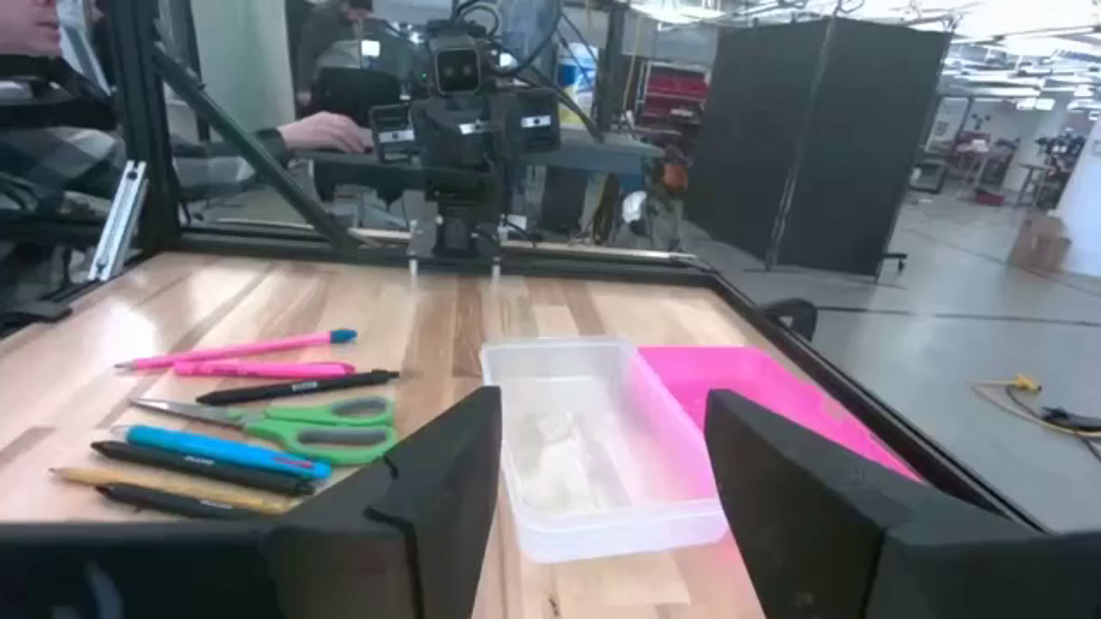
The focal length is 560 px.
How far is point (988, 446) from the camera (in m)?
2.292
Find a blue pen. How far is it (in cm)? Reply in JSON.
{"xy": [190, 444], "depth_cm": 34.4}
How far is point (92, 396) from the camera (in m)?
0.394
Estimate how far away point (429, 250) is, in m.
0.739
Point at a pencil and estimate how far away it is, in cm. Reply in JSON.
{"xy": [86, 475], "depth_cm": 31.9}
